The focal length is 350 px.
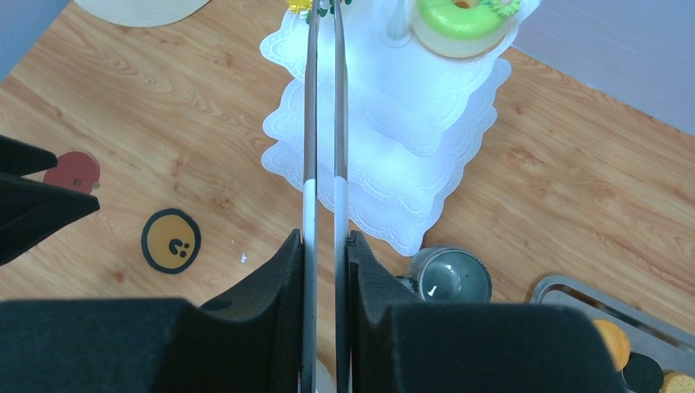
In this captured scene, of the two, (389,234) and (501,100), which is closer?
(389,234)

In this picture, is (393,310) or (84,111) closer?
(393,310)

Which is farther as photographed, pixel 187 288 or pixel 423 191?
pixel 187 288

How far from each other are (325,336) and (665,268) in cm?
46.0

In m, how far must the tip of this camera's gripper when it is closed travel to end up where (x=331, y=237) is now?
0.339

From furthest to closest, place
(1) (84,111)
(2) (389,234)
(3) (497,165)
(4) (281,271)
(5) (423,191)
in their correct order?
1. (1) (84,111)
2. (3) (497,165)
3. (2) (389,234)
4. (5) (423,191)
5. (4) (281,271)

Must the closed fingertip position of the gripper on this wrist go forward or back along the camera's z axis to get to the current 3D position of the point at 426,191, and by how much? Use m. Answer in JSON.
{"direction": "forward", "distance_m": 0.202}

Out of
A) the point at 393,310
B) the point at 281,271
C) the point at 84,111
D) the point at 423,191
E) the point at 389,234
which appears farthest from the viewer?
the point at 84,111

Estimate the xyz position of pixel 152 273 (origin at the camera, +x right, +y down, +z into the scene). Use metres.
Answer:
(-0.263, 0.108, 0.481)

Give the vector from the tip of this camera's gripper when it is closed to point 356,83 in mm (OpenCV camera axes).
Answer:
(15, -98, 102)

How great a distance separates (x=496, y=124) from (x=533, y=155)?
69 mm

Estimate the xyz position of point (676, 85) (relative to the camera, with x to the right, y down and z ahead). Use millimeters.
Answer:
(426, -140, 448)

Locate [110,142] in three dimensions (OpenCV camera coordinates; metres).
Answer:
(-0.349, -0.078, 0.521)

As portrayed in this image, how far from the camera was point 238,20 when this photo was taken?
559 mm

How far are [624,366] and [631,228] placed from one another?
17.9 centimetres

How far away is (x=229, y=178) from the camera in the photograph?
505 mm

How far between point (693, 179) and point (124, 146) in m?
0.815

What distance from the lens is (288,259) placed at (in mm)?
109

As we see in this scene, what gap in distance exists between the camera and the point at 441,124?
0.786 feet

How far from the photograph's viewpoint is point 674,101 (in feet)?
1.543

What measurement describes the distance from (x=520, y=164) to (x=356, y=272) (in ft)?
1.559

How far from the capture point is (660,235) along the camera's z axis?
0.474 meters

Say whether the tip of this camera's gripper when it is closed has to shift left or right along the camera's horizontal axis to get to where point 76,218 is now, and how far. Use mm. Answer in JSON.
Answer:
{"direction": "left", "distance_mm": 197}

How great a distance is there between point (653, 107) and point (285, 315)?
0.634m

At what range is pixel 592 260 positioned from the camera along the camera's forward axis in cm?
46.9

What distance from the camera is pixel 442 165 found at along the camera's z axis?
35.4 cm

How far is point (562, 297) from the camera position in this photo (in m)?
0.459
